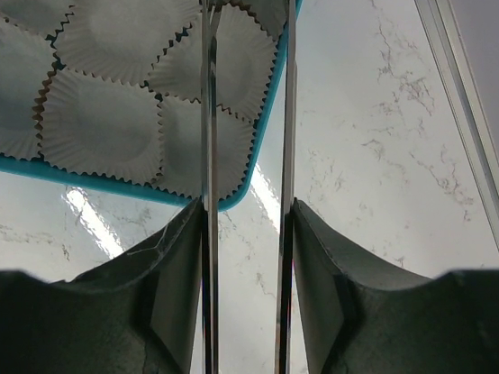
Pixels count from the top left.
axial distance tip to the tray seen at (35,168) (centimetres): 4.1
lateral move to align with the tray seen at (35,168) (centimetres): left by 11.7
